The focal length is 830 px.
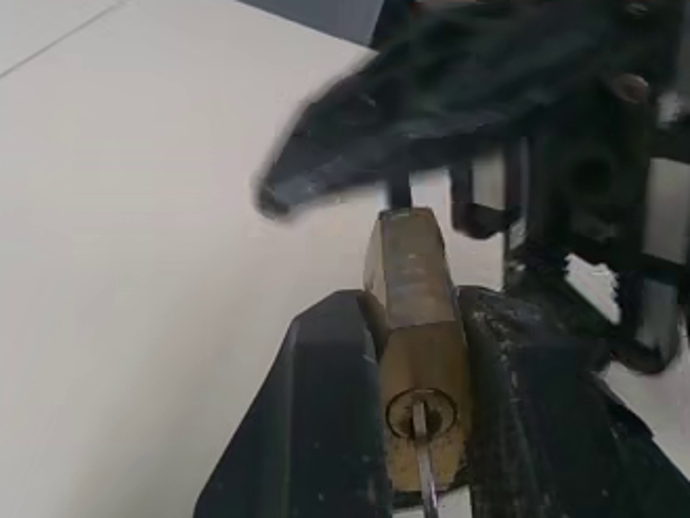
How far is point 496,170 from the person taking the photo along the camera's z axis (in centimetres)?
16.5

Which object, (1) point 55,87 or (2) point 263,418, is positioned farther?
(1) point 55,87

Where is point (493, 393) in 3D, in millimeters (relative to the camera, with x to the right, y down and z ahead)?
(15, 13, 81)

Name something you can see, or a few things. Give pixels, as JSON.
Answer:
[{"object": "key", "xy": [430, 506]}]

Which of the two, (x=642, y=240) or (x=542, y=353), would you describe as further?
(x=642, y=240)

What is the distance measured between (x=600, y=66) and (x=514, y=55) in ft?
0.073

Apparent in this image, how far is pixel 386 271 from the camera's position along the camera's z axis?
4.07 inches

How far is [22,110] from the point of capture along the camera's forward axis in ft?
1.389

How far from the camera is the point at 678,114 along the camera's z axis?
0.144 metres

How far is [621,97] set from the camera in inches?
5.59

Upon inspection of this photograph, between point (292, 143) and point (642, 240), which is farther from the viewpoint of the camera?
point (642, 240)

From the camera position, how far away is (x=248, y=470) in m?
0.072

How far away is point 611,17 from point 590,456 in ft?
0.316

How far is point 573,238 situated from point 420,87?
0.061m

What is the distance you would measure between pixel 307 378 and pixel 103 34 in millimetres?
492

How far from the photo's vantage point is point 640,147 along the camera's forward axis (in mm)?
144

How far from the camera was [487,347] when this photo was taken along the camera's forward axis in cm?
8.7

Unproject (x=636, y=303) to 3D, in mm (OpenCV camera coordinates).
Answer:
(58, 9, 164)
